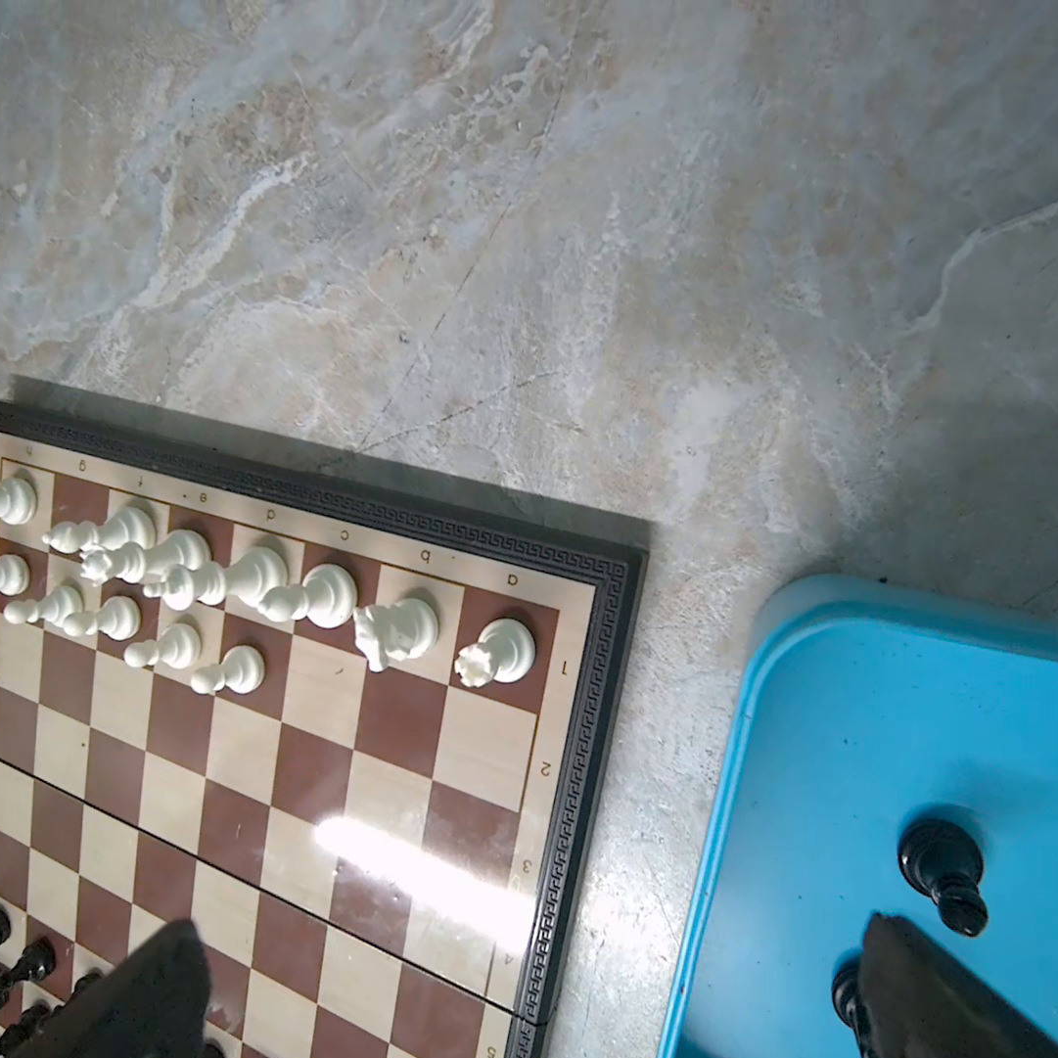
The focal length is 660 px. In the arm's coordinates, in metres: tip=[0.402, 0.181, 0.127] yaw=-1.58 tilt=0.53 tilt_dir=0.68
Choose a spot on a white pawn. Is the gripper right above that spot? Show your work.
White pawn: pixel (5, 573)
Spot straight below the gripper: (657, 726)
Offset right in the image ≈ -0.263 m
Offset up in the image ≈ 0.043 m
Image right, in the arm's axes = (cos(yaw), sin(yaw)) = (cos(-1.58), sin(-1.58)) = (-0.009, -1.000)
Image up, in the arm's axes = (-sin(yaw), cos(yaw)) = (1.000, -0.009)
Move = offset right × image right + offset up × image up = -0.263 × (-0.009, -1.000) + 0.043 × (1.000, -0.009) = (0.045, 0.263) m
Goal = tip + move = (0.402, 0.181) + (0.045, 0.263) = (0.447, 0.444) m
Distance to move = √(0.045² + 0.263²) = 0.267 m
Lined up (within 0.02 m)? 0.267 ≥ 0.02, so no
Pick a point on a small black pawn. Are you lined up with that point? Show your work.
Small black pawn: pixel (938, 853)
Spot straight below the gripper: (657, 726)
Offset right in the image ≈ 0.074 m
Offset up in the image ≈ -0.021 m
Image right, in the arm's axes = (cos(yaw), sin(yaw)) = (cos(-1.58), sin(-1.58)) = (-0.009, -1.000)
Image up, in the arm's axes = (-sin(yaw), cos(yaw)) = (1.000, -0.009)
Move = offset right × image right + offset up × image up = 0.074 × (-0.009, -1.000) + (-0.021) × (1.000, -0.009) = (-0.022, -0.074) m
Goal = tip + move = (0.402, 0.181) + (-0.022, -0.074) = (0.380, 0.107) m
Distance to move = √((-0.022)² + (-0.074)²) = 0.077 m
Lined up (within 0.02 m)? 0.077 ≥ 0.02, so no
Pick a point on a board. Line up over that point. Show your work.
Board: pixel (350, 813)
Spot straight below the gripper: (657, 726)
Offset right in the image ≈ -0.104 m
Offset up in the image ≈ -0.035 m
Image right, in the arm's axes = (cos(yaw), sin(yaw)) = (cos(-1.58), sin(-1.58)) = (-0.009, -1.000)
Image up, in the arm's axes = (-sin(yaw), cos(yaw)) = (1.000, -0.009)
Move = offset right × image right + offset up × image up = -0.104 × (-0.009, -1.000) + (-0.035) × (1.000, -0.009) = (-0.034, 0.104) m
Goal = tip + move = (0.402, 0.181) + (-0.034, 0.104) = (0.368, 0.285) m
Distance to move = √((-0.034)² + 0.104²) = 0.109 m
Already lined up (within 0.02 m)? 0.109 ≥ 0.02, so no
